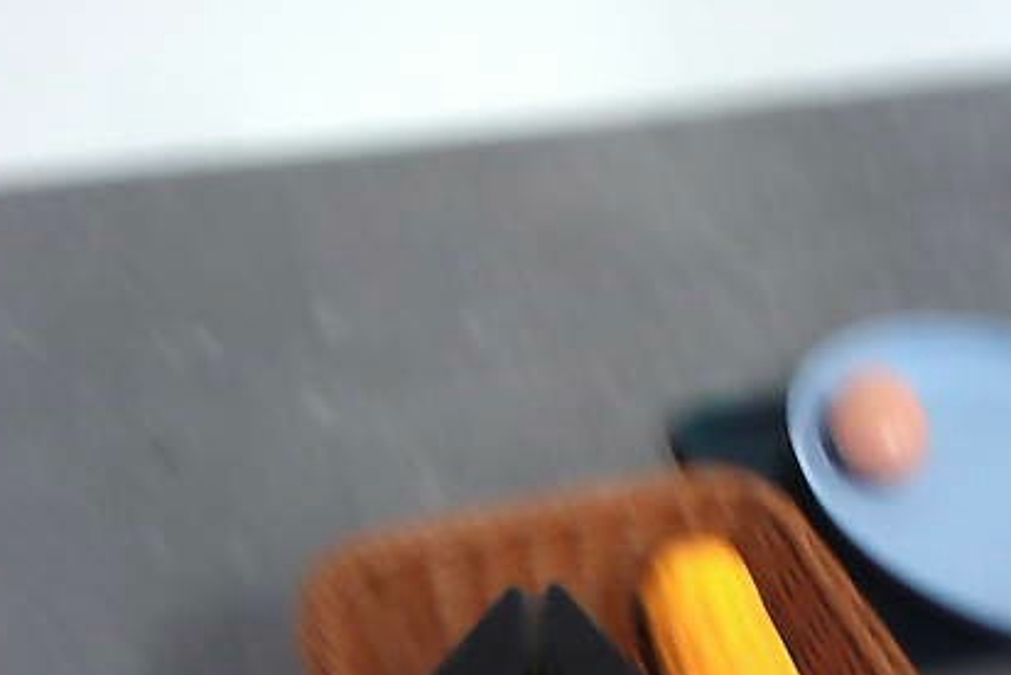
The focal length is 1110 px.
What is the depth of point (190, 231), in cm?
70.7
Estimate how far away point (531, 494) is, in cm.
53.7
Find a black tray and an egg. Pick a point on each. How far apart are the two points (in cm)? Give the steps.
Black tray: at (739, 433), depth ≈ 57.2 cm
Egg: at (879, 435), depth ≈ 52.5 cm
Difference across the image ≈ 5.8 cm
Depth difference = 57.2 − 52.5 = 4.7 cm
Distance = √(difference across the image² + depth difference²) = √(5.8² + 4.7²) = 7.5 cm
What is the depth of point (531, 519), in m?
0.433
